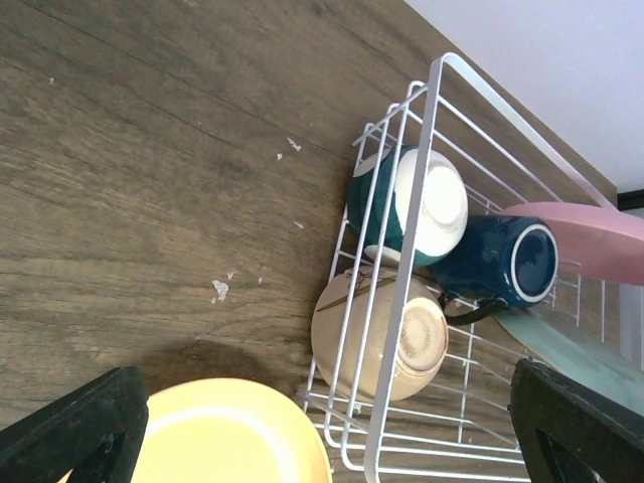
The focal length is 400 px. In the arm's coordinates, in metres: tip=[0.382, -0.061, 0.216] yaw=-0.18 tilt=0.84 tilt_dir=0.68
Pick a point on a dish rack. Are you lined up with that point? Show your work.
Dish rack: pixel (468, 443)
Going straight down, the gripper lands at: (147, 341)
Gap right in the picture ~ 0.338 m
Gap up in the picture ~ -0.128 m
Picture right, in the arm's axes = (cos(yaw), sin(yaw)) = (cos(-0.18), sin(-0.18)) = (0.984, -0.179)
Picture up, in the arm's axes = (-sin(yaw), cos(yaw)) = (0.179, 0.984)
Move = gap right * picture right + gap up * picture up = 0.338 * (0.984, -0.179) + (-0.128) * (0.179, 0.984) = (0.310, -0.186) m
Target = tip + move = (0.382, -0.061) + (0.310, -0.186) = (0.692, -0.247) m
Distance to move = sqrt(0.310**2 + (-0.186)**2) = 0.362 m
Lined up (within 0.02 m)? 0.362 >= 0.02, so no
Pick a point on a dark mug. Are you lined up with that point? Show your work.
Dark mug: pixel (501, 266)
Going straight down, the gripper lands at: (147, 341)
Gap right in the picture ~ 0.259 m
Gap up in the picture ~ 0.054 m
Picture right, in the arm's axes = (cos(yaw), sin(yaw)) = (cos(-0.18), sin(-0.18)) = (0.984, -0.179)
Picture up, in the arm's axes = (-sin(yaw), cos(yaw)) = (0.179, 0.984)
Move = gap right * picture right + gap up * picture up = 0.259 * (0.984, -0.179) + 0.054 * (0.179, 0.984) = (0.265, 0.007) m
Target = tip + move = (0.382, -0.061) + (0.265, 0.007) = (0.647, -0.054) m
Distance to move = sqrt(0.265**2 + 0.007**2) = 0.265 m
Lined up (within 0.02 m)? 0.265 >= 0.02, so no
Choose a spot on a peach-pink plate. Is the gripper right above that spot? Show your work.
Peach-pink plate: pixel (602, 238)
Going straight down, the gripper lands at: (147, 341)
Gap right in the picture ~ 0.354 m
Gap up in the picture ~ 0.080 m
Picture right, in the arm's axes = (cos(yaw), sin(yaw)) = (cos(-0.18), sin(-0.18)) = (0.984, -0.179)
Picture up, in the arm's axes = (-sin(yaw), cos(yaw)) = (0.179, 0.984)
Move = gap right * picture right + gap up * picture up = 0.354 * (0.984, -0.179) + 0.080 * (0.179, 0.984) = (0.363, 0.015) m
Target = tip + move = (0.382, -0.061) + (0.363, 0.015) = (0.745, -0.046) m
Distance to move = sqrt(0.363**2 + 0.015**2) = 0.363 m
Lined up (within 0.02 m)? 0.363 >= 0.02, so no
